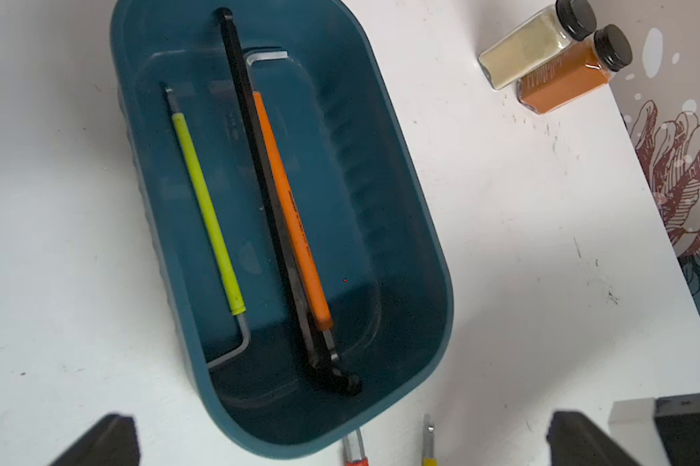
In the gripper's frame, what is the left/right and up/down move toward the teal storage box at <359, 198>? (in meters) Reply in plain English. To line the gripper up with the teal storage box at <359, 198> in its own frame, it should move 0.011 m to the right and 0.076 m down.
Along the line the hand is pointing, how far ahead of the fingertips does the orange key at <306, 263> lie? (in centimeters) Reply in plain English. Projected onto the approach axis, the distance from the fingertips to the orange key at <306, 263> comes to 16.9 cm.
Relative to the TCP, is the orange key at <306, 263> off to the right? No.
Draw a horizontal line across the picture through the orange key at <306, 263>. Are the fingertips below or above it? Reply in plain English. The fingertips appear below the orange key at <306, 263> in the picture.
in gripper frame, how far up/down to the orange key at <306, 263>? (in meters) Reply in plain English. The up/down offset of the orange key at <306, 263> from the tool axis, in the end effector's frame, is 0.088 m down.
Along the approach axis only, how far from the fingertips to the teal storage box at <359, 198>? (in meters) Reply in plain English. The along-axis distance from the fingertips to the teal storage box at <359, 198> works out to 0.225 m.
